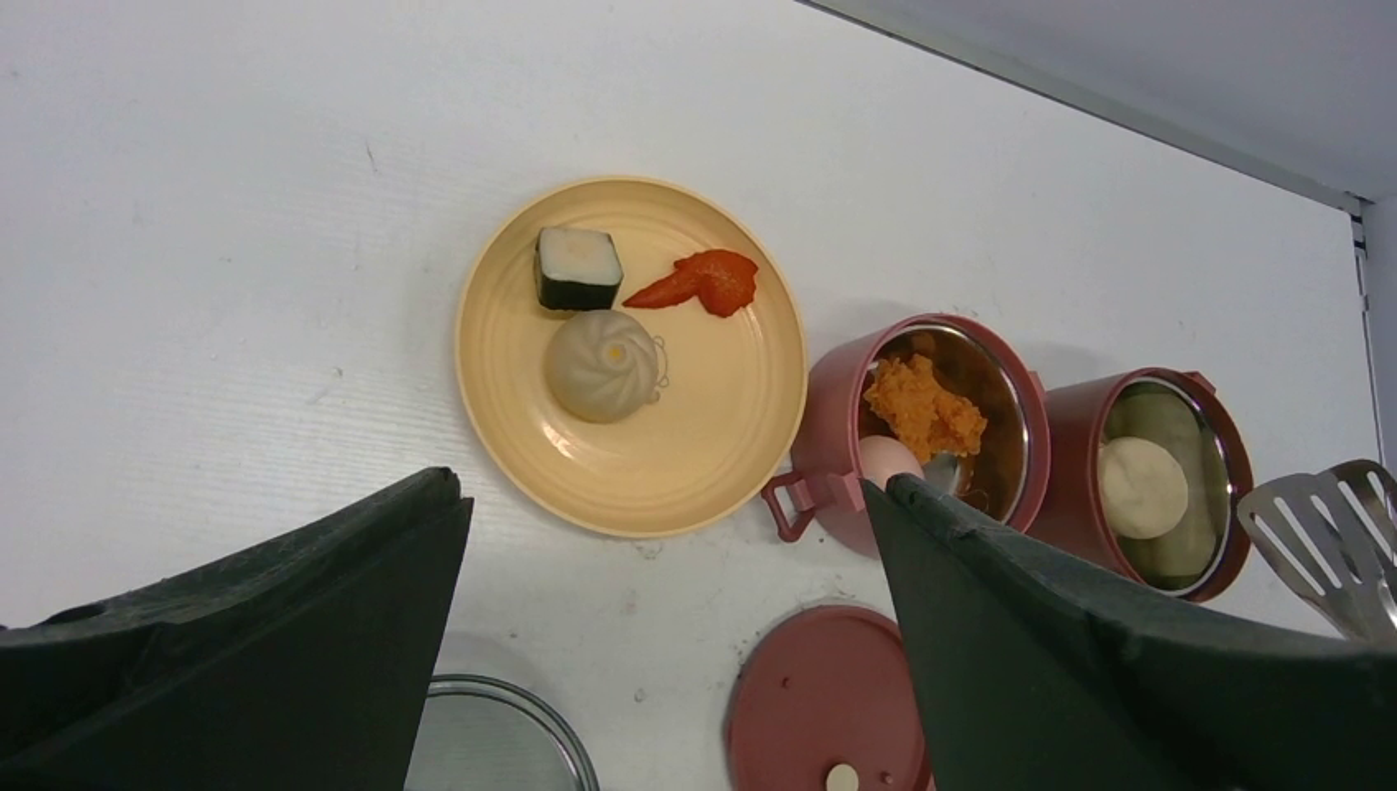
Quick one: the dumpling seen at x=603, y=365 wider than 90 millimetres?
[A] Yes [B] No
B
Hey, the place where the dumpling seen at x=603, y=365 is: how would the yellow plate seen at x=725, y=412 have to move to get there, in the camera's left/right, up/down and forward/back?
[A] 65 millimetres left; 25 millimetres up; 59 millimetres back [B] 65 millimetres right; 25 millimetres up; 59 millimetres back [C] 65 millimetres right; 25 millimetres down; 59 millimetres back [D] 65 millimetres left; 25 millimetres down; 59 millimetres back
A
